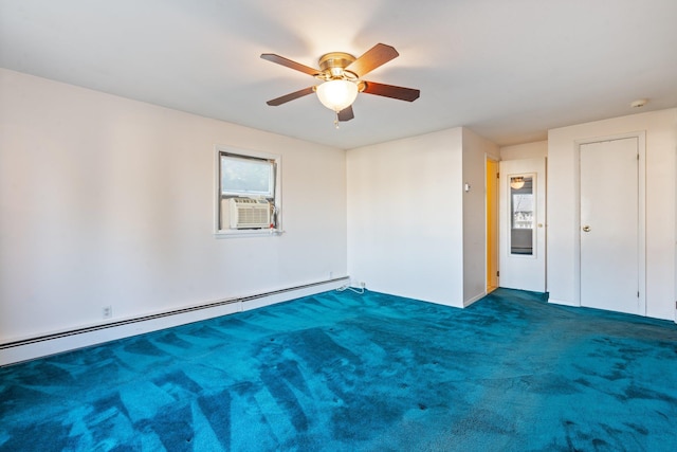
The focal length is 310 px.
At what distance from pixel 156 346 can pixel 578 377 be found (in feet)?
12.1

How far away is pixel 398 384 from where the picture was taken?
2285mm

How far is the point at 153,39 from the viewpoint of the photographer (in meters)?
2.15

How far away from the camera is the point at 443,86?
290 centimetres

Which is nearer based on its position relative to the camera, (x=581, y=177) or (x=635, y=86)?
(x=635, y=86)

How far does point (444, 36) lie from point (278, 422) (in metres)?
2.74

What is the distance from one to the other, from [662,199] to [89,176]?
6367mm

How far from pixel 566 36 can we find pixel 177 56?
9.31 ft

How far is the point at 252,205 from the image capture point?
4164 mm

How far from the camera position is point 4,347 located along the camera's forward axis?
257 centimetres

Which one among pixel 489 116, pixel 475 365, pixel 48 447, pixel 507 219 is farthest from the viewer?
pixel 507 219

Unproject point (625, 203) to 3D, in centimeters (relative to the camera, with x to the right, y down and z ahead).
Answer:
(366, -28, 390)

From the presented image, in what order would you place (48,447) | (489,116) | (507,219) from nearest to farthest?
(48,447)
(489,116)
(507,219)

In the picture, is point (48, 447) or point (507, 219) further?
point (507, 219)

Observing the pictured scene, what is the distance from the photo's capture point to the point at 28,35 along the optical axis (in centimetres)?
210

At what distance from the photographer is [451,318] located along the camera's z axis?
12.5 ft

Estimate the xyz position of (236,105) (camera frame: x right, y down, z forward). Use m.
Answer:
(-1.13, -1.34, 3.40)

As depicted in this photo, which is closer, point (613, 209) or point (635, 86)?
point (635, 86)

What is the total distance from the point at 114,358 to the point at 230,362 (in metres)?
1.07

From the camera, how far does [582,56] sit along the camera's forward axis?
237 cm

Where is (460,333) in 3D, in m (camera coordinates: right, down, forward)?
(1.31, 1.16, 3.28)

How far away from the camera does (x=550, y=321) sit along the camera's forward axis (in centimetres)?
367

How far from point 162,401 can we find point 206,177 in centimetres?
255
